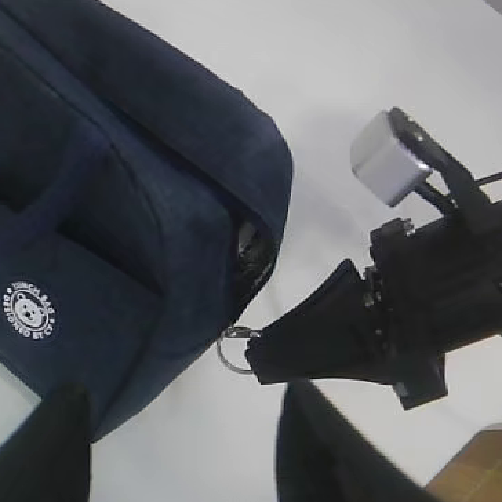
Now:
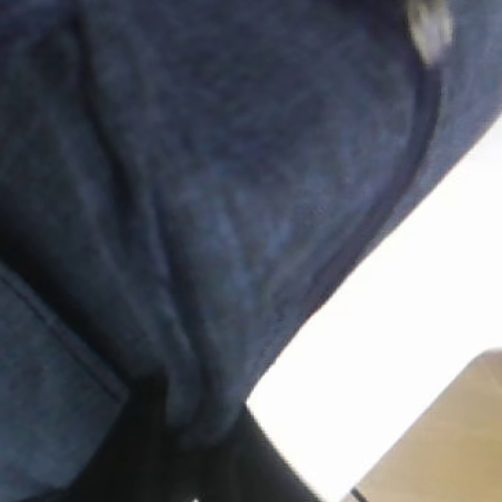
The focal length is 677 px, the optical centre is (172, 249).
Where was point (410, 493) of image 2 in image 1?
out of view
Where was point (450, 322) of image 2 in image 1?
[461, 394]
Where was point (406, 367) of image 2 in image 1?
[427, 427]
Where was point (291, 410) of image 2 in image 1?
hidden
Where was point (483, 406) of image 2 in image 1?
out of view
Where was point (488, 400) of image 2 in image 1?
out of view
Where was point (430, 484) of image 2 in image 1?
out of view
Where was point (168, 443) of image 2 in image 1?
on the gripper
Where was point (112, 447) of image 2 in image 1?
on the gripper
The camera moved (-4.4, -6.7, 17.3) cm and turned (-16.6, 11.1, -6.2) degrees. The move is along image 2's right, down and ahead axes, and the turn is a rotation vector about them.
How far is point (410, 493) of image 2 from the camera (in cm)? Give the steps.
Match in image 1: out of view, so can't triangulate
Depth by eye ≈ 121.7 cm
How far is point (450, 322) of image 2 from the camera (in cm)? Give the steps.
Match in image 1: (461, 394)
Lens distortion: small
With the camera's turn undone = (461, 394) rotated by (16.6, -11.1, 6.2) degrees = (305, 214)
Shift in x = 305 − 450 = -145 px
Pixels from centre = 305 − 172 = 133 px
Depth = (focal length × move right − pixels from centre × move ahead) / shift = (677 × (-4.4) − 133 × 17.3) / (-145) = (-2978.8 − 2300.9) / (-145) = -5279.7 / (-145) = 36.4 cm
